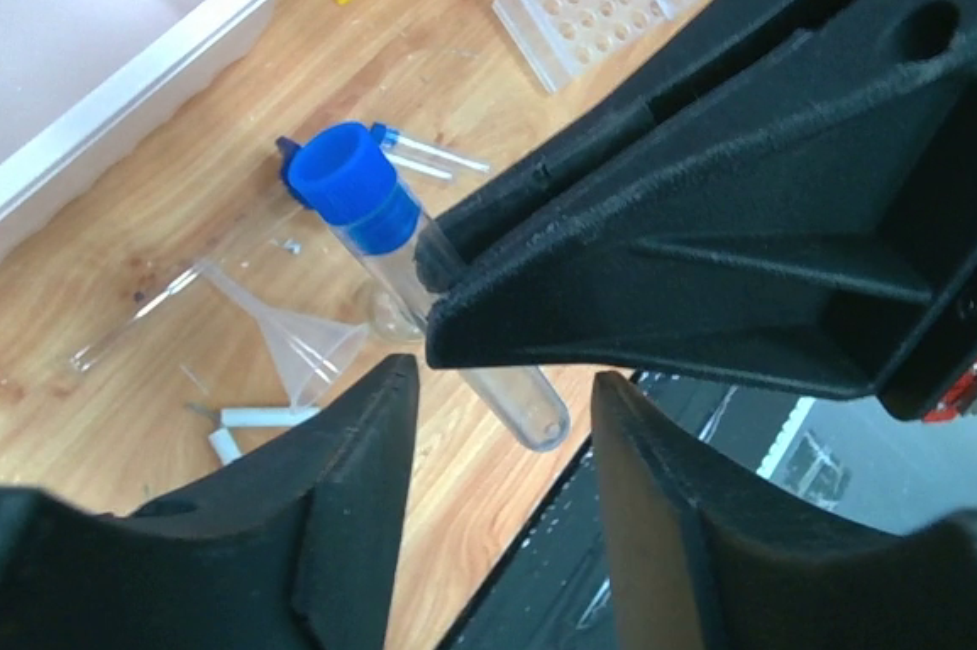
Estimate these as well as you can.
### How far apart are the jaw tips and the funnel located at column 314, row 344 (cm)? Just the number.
28.4

